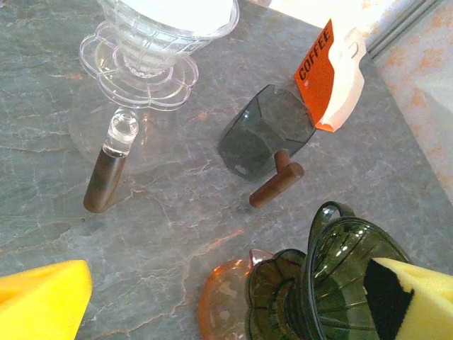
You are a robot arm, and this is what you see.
Does moving the grey dripper @ (x=265, y=132) to where the green dripper @ (x=340, y=263) is mean moving it farther from the camera or closer to the camera? closer
Is the grey dripper @ (x=265, y=132) more than 0.03 m out of line with the gripper's direction of pointing? True or false? True.
in this photo, which way does the green dripper @ (x=340, y=263) have to slide to end up at the orange saucer @ (x=215, y=287): right or left? left
To reach the orange saucer @ (x=215, y=287), which vertical direction in the picture must the grey dripper @ (x=265, y=132) travel? down
To get the green dripper @ (x=340, y=263) onto the grey dripper @ (x=265, y=132), is the required image direction down or up? up
